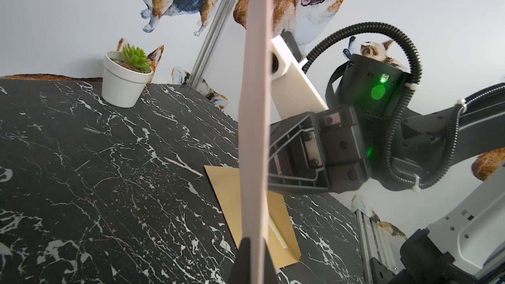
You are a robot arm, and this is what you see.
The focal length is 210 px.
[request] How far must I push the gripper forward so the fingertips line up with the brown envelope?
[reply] Still 29.8 cm.
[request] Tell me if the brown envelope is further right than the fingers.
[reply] no
